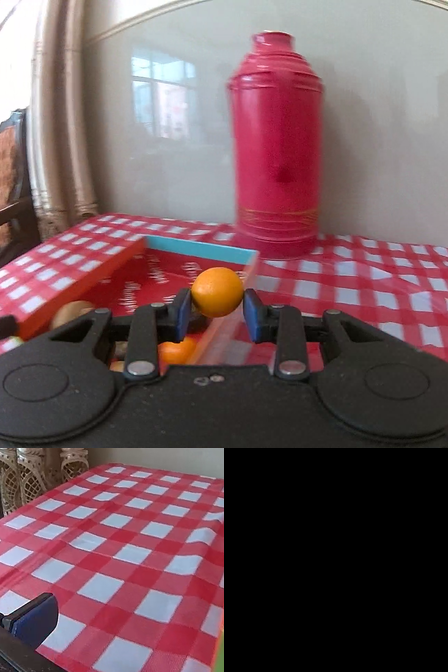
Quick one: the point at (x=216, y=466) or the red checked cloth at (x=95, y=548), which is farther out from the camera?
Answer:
point at (x=216, y=466)
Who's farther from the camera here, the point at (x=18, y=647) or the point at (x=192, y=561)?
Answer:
point at (x=192, y=561)
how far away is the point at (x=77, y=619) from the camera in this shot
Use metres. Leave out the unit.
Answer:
0.251
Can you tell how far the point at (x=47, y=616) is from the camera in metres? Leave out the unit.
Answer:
0.131
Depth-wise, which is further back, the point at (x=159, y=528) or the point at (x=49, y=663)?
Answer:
point at (x=159, y=528)
